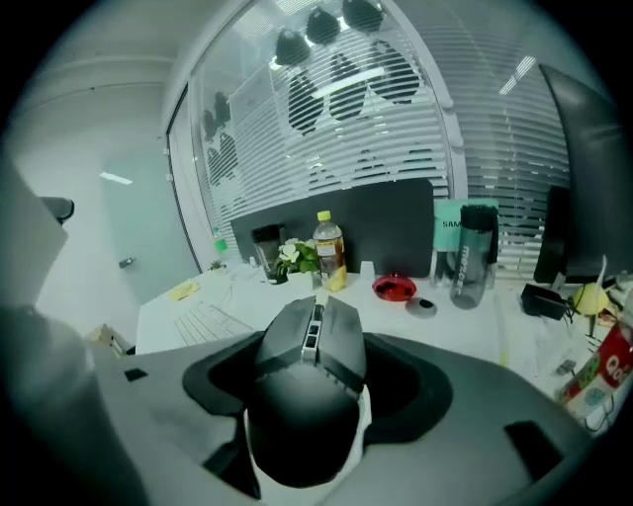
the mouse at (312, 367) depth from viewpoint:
2.8 in.
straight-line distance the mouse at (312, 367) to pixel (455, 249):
14.2 in.
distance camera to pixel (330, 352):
3.0 in.
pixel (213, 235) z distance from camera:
34.7 in.
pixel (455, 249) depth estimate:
10.0 in.
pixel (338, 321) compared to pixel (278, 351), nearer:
Pixel (278, 351).
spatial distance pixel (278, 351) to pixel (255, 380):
1.0 in.
